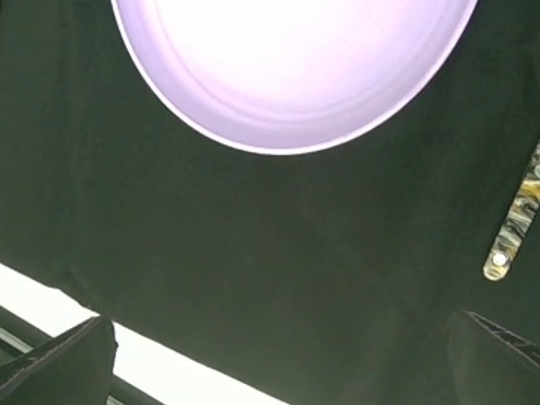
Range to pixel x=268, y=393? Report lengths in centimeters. I'd say 35.8 cm.
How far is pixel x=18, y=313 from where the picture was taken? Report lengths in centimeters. Maybe 45.7 cm.
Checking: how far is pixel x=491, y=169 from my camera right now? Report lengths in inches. Approximately 11.0 in.
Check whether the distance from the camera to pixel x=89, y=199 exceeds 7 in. Yes
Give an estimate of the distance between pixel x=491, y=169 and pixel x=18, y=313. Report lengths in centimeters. My estimate is 36.5 cm.
